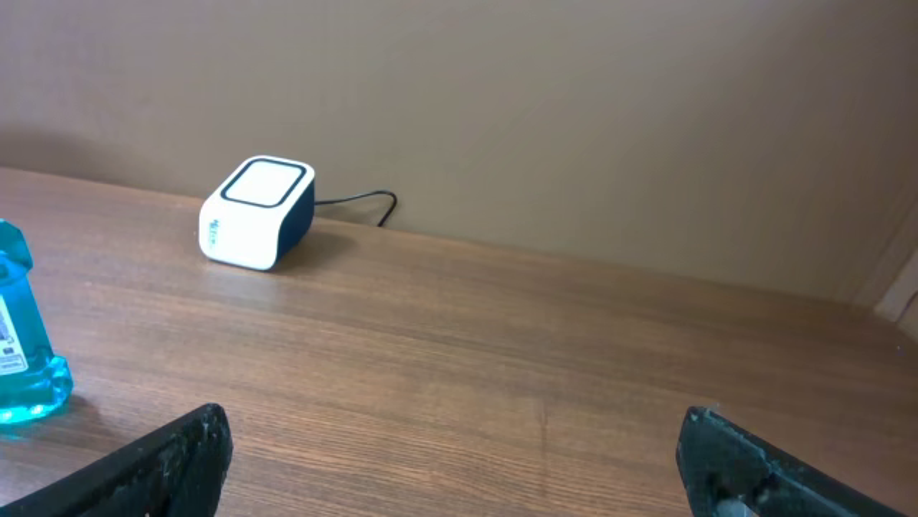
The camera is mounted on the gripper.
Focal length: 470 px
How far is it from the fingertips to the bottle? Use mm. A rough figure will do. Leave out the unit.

324

